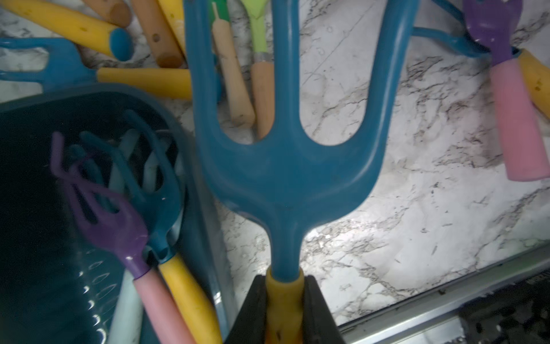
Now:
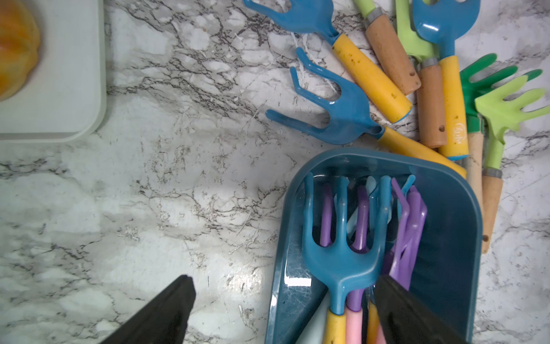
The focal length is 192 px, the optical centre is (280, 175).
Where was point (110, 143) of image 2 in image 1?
out of view
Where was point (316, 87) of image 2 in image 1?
[31, 63]
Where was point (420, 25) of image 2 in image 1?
out of view
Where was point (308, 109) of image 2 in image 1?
[34, 91]
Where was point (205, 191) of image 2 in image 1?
out of view
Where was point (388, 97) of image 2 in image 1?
[79, 32]
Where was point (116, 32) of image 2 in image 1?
out of view
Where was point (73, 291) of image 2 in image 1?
out of view
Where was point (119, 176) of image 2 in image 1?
out of view
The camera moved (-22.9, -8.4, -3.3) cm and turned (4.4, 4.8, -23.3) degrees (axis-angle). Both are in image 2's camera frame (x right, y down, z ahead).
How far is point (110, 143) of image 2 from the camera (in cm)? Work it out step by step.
Same point in image 1: out of view, so can't triangulate
Depth by eye: about 18.3 cm
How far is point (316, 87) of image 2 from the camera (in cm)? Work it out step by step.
Same point in image 1: (31, 63)
Lens distortion: small, but non-square pixels can throw off triangulation
Depth by eye: about 20.5 cm
